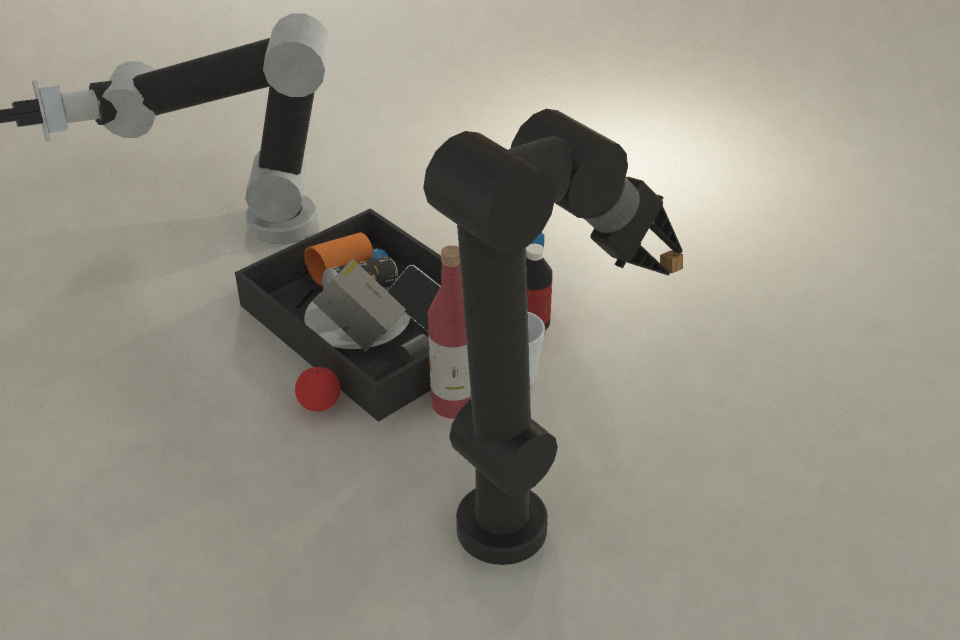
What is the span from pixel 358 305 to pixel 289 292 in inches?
10.26

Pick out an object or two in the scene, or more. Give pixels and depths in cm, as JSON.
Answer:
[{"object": "cylinder", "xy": [414, 348], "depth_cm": 186.1}, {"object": "box", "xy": [359, 305], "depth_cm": 181.6}]

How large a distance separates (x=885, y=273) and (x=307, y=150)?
121.3cm

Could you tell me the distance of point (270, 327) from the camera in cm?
194.3

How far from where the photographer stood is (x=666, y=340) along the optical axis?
192.9 cm

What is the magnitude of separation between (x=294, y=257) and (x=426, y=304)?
27.3 cm

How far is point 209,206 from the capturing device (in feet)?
7.395

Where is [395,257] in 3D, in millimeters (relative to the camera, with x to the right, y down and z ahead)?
(-159, -118, 2104)

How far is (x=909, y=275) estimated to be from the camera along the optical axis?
207.1 cm

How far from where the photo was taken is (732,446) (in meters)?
1.732

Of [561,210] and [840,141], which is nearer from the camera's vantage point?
[561,210]

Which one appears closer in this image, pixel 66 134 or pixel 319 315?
pixel 319 315

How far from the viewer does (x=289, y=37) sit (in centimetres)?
191.1

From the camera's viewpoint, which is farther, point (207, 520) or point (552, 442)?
point (207, 520)

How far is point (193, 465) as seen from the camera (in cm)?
170.3

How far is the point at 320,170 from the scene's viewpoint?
235.9 centimetres

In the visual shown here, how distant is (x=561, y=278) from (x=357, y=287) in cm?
42.5

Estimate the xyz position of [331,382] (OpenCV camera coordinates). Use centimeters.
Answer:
(-23.4, 9.9, 176.3)
